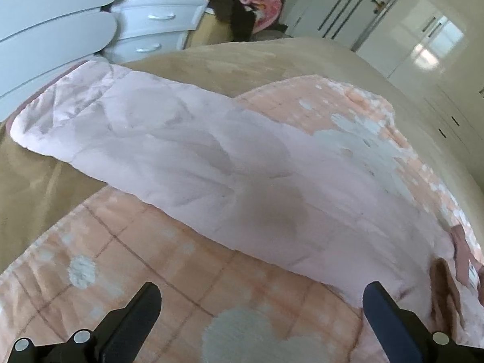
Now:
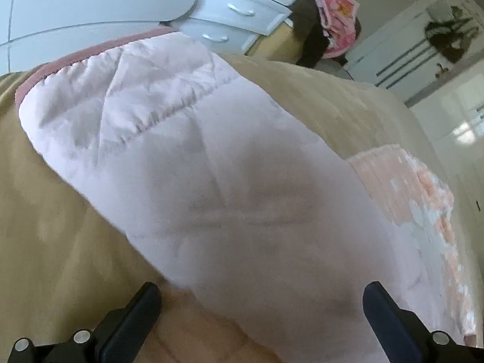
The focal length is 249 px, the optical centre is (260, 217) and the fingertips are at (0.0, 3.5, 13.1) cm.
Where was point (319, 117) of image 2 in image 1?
[214, 75]
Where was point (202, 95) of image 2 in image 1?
[106, 90]
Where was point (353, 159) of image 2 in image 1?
[246, 94]
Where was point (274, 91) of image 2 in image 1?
[169, 71]
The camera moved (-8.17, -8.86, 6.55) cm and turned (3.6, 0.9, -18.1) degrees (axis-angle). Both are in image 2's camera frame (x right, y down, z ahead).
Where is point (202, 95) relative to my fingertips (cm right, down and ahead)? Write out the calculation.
Same point in image 1: (106, 90)
Lens distortion: too large to triangulate
Depth by eye ≈ 14.0 cm
Right of the camera ≈ -3.6 cm
Down from the camera ≈ -7.7 cm
From the fingertips = (right, down, depth) − fingertips = (-3.6, -7.7, 14.0) − (0.0, 3.5, 13.1) = (-3.6, -11.2, 0.9) cm
Would the fingertips close on that exact spot? no
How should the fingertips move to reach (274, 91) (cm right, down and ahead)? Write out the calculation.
Same point in image 1: (169, 71)
Lens distortion: too large to triangulate
Depth by eye ≈ 25.2 cm
Right of the camera ≈ 1.5 cm
Down from the camera ≈ -14.1 cm
From the fingertips = (right, down, depth) − fingertips = (1.5, -14.1, 25.2) − (0.0, 3.5, 13.1) = (1.5, -17.6, 12.1) cm
Would the fingertips close on that exact spot? no
